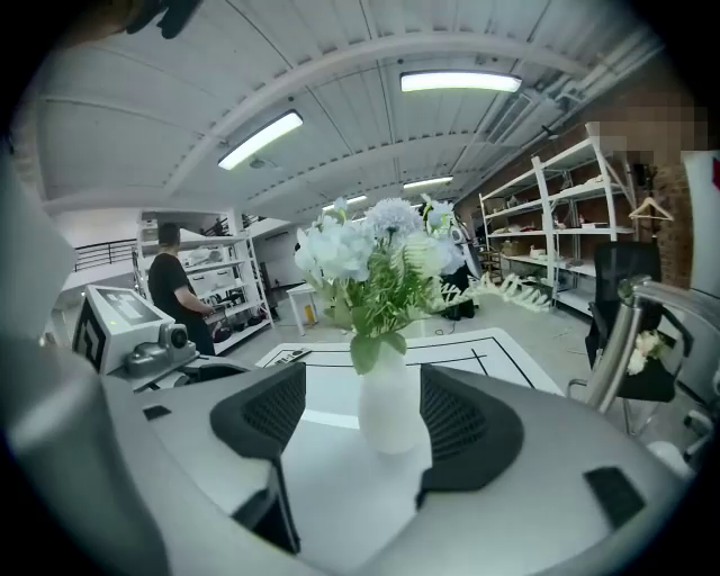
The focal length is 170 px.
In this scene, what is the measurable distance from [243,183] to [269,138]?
5.765 ft

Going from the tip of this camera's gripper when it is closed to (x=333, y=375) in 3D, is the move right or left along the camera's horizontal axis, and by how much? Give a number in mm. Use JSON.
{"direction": "left", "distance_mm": 67}

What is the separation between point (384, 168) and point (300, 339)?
3.80 meters

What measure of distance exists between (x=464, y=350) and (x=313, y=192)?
4552 mm

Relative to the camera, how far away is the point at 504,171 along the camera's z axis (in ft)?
8.76

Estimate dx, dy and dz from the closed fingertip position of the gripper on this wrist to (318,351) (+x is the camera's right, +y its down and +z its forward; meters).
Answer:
(-0.138, 0.179, 0.445)

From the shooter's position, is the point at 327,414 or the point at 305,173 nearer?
the point at 327,414

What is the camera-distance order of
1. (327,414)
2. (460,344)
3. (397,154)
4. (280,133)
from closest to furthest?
(327,414), (460,344), (280,133), (397,154)

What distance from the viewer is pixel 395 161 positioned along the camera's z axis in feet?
10.14

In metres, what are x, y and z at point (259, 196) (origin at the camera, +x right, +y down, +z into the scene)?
(-2.326, -2.006, 3.300)

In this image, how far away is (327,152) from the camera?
2.44m

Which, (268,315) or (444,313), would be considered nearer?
(444,313)

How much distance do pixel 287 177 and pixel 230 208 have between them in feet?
4.70

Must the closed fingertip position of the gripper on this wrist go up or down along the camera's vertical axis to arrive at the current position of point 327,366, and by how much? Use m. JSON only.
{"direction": "down", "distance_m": 0.187}

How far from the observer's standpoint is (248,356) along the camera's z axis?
2.15m

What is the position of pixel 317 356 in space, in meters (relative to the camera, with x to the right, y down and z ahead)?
(-0.141, 0.235, 0.521)

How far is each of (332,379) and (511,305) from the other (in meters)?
2.76

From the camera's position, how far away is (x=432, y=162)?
3.25 meters

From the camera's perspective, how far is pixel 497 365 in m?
0.31

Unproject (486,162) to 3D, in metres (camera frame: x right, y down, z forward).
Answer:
(3.090, -2.997, 3.090)

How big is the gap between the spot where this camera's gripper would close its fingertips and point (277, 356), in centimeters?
58.3

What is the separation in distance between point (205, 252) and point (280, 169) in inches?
71.85

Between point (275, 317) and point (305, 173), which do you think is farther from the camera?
point (275, 317)

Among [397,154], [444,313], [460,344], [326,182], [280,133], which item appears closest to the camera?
[460,344]

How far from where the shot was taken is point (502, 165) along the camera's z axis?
8.768ft

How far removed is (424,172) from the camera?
3.77m

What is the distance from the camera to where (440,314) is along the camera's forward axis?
2248mm
